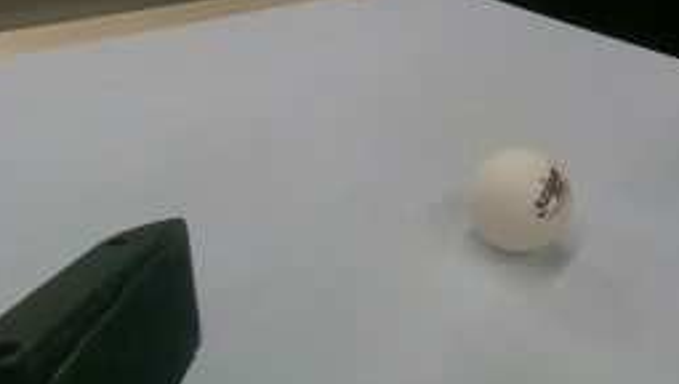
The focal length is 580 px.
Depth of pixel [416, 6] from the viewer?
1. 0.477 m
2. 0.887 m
1. 0.477 m
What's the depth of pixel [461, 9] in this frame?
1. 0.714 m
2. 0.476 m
2. 0.476 m
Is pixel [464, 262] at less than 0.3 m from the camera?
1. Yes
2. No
1. Yes
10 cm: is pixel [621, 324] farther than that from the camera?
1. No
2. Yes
2. Yes
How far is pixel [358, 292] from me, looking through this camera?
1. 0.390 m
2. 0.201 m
2. 0.201 m
